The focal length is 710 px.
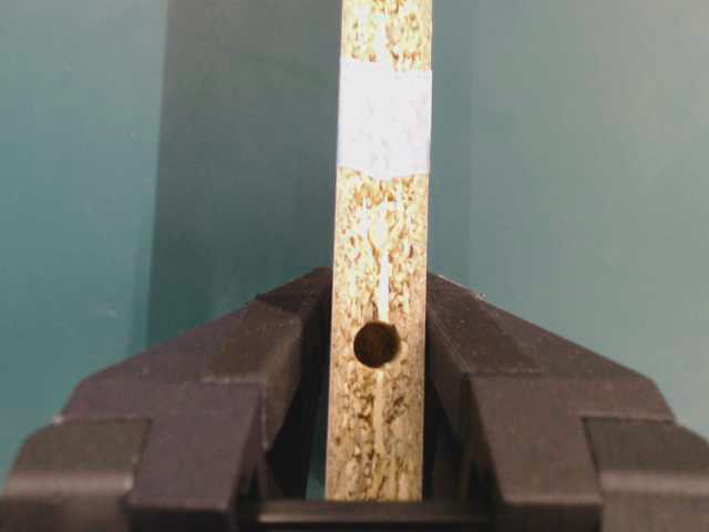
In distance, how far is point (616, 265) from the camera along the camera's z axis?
0.573ft

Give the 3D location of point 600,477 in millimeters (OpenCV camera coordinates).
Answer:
(27, 23, 74)

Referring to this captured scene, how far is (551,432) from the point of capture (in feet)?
0.26

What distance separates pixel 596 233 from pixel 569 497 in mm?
116

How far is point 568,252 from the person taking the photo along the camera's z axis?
0.17m

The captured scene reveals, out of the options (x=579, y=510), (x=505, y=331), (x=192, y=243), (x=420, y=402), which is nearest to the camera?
(x=579, y=510)

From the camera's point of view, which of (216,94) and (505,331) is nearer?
(505,331)

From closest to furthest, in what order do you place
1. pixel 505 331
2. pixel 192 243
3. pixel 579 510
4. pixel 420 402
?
pixel 579 510 < pixel 505 331 < pixel 420 402 < pixel 192 243

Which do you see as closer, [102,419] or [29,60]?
[102,419]

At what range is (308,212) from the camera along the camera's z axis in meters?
0.17

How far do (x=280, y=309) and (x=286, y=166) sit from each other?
5.9cm

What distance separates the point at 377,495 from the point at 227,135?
9.3cm

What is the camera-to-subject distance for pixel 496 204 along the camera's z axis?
17.4 centimetres

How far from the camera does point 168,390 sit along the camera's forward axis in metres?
0.09

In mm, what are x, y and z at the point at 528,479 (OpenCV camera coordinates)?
(20, 23, 74)

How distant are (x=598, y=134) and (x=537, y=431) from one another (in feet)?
0.38

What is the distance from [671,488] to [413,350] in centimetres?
6.9

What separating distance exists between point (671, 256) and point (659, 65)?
49 mm

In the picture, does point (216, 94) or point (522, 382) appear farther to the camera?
point (216, 94)

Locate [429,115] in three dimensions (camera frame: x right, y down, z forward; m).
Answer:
(0.016, -0.026, 0.128)

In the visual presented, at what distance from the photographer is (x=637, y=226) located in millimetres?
176

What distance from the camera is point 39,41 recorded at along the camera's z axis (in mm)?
172

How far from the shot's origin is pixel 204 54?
0.17 metres
